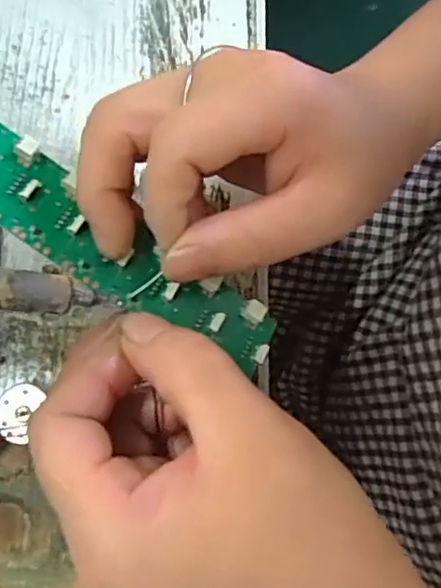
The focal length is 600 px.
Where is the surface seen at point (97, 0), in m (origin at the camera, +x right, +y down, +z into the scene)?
(-0.062, -0.147, 0.281)

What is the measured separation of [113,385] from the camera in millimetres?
184

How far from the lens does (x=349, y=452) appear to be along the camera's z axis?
1.361ft

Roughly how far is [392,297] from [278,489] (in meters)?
0.253

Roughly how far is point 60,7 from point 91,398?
0.673 ft

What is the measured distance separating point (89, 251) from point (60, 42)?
138 mm

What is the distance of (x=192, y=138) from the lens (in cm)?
17.1

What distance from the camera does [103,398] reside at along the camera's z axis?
0.181 metres

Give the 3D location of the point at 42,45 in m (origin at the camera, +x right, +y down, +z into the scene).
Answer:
(-0.088, -0.123, 0.279)

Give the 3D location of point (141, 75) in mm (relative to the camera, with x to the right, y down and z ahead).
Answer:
(-39, -107, 280)

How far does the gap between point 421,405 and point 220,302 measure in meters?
0.168

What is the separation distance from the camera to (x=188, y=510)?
0.534ft

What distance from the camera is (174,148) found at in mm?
173

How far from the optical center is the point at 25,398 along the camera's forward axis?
0.247m

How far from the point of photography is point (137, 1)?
0.926 feet

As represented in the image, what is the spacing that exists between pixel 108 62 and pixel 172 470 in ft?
0.642

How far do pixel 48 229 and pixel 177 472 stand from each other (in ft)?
0.285

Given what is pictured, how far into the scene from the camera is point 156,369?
7.05 inches
